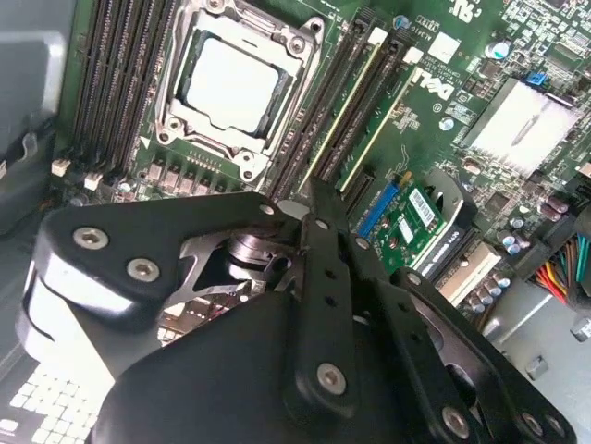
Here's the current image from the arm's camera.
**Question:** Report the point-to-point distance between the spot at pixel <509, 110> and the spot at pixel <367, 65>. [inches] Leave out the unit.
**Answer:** 3.2

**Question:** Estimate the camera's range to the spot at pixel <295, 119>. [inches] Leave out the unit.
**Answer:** 8.6

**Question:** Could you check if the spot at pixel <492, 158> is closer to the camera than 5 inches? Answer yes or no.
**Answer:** no

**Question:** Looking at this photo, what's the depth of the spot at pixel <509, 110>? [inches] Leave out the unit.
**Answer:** 7.9

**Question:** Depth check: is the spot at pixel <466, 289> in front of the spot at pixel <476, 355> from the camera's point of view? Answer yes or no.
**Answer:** no

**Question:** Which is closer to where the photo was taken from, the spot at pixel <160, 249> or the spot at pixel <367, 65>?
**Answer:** spot at pixel <160, 249>

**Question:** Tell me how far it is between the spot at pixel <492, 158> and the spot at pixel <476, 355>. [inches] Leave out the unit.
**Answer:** 6.0

